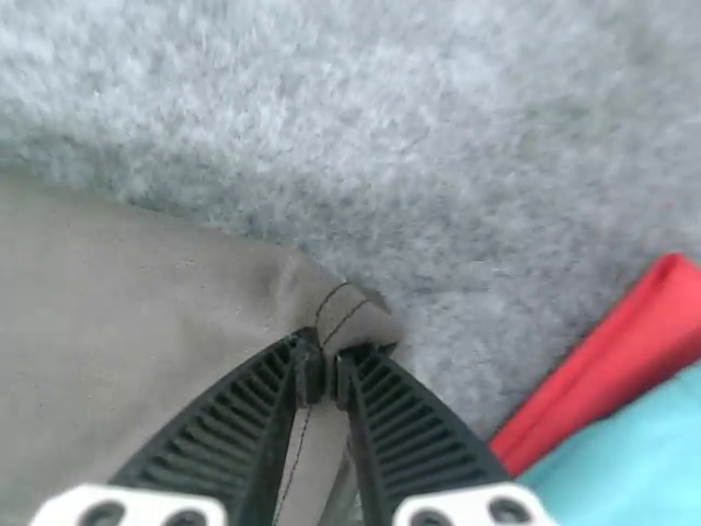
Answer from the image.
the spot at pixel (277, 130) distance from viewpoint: 0.14 m
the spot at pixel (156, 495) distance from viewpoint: 0.07 m
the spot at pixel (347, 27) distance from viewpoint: 0.14 m
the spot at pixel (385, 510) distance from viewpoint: 0.08 m
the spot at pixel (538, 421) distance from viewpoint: 0.16 m
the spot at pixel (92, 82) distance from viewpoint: 0.14 m
